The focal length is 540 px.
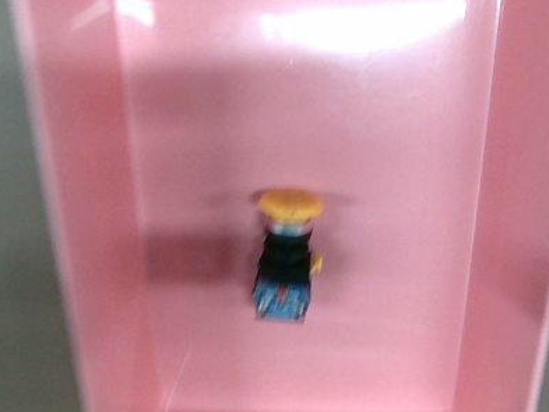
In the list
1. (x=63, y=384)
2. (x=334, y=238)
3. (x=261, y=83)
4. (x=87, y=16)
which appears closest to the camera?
(x=87, y=16)

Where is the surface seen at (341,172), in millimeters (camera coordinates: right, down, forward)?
(42, -21, 342)

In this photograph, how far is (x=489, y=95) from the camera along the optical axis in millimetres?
317

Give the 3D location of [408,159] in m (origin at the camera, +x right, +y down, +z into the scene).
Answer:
(0.083, -0.028, 0.336)

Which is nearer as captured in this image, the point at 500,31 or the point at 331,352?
the point at 500,31

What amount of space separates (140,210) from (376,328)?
18.1 centimetres

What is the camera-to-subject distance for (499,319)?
0.968 feet

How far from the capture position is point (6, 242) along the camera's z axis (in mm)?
373

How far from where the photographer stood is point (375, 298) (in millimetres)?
365

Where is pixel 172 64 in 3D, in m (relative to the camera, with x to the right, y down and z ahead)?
(-0.061, -0.084, 0.331)

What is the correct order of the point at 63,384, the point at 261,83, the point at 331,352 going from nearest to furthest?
the point at 261,83, the point at 331,352, the point at 63,384

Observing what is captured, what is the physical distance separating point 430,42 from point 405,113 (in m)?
0.042

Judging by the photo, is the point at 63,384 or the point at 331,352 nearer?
the point at 331,352

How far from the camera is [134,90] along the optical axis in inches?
13.28

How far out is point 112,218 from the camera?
0.326 m

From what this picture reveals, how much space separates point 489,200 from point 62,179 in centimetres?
23.5

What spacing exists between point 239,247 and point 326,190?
7.0 cm

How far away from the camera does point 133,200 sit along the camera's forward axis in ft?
1.167

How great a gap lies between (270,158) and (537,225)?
16.0 centimetres

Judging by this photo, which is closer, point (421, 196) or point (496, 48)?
point (496, 48)

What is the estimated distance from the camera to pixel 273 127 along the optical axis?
0.337 m

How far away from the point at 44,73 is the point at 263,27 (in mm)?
126

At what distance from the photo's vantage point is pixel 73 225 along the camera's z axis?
0.917ft
